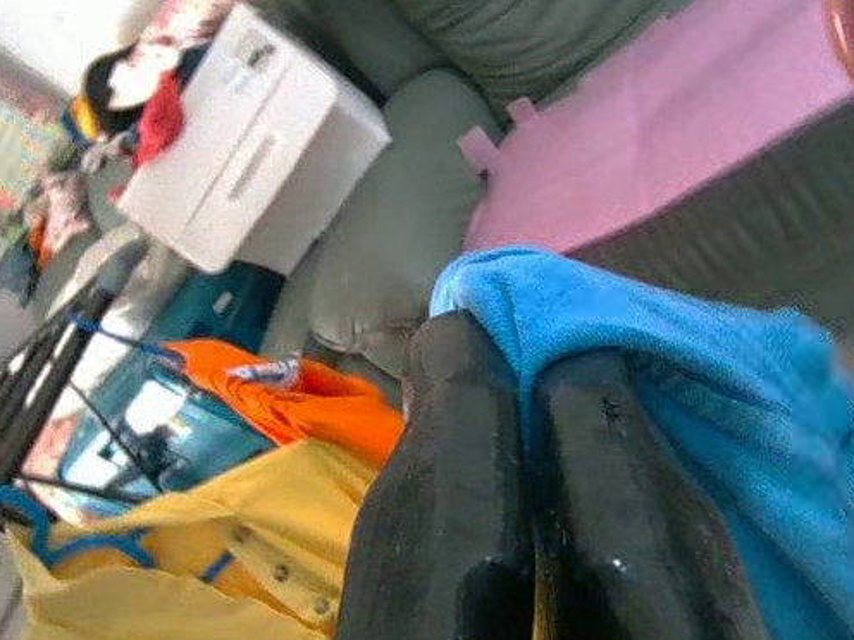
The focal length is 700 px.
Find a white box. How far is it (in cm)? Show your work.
Location: (279, 140)
Opposite edges: (182, 254), (321, 61)
Span in pixels = sqrt((321 - 182)^2 + (254 - 61)^2) = 238 px
True span ≈ 35.1 cm
Distance from the camera = focal length * true span / span in pixels = 700 * 35.1 / 238 = 103.2 cm
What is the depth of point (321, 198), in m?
1.093
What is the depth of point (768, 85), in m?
0.677
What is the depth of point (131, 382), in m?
1.113
